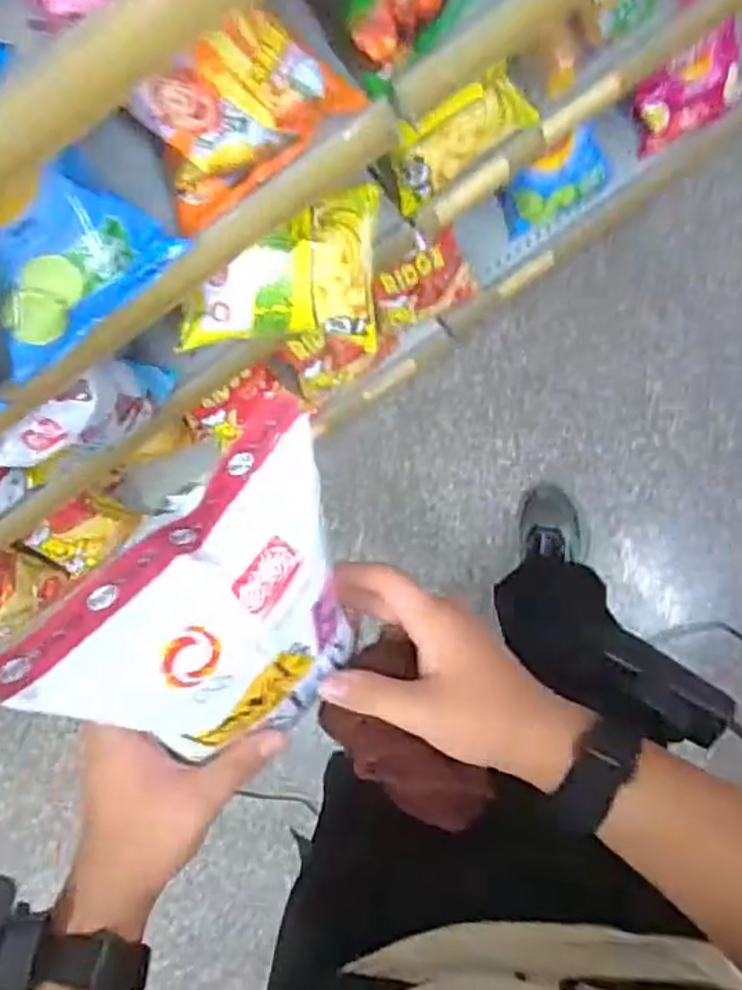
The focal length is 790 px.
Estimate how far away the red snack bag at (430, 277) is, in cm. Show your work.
Opposite edges: (377, 313), (466, 261)
Real size ≈ 14.2 cm
Apparent size = √((466 − 377)² + (313 − 261)²) = 103 px
Depth = focal length × real size / apparent size = 790 × 14.2 / 103 = 108.9 cm
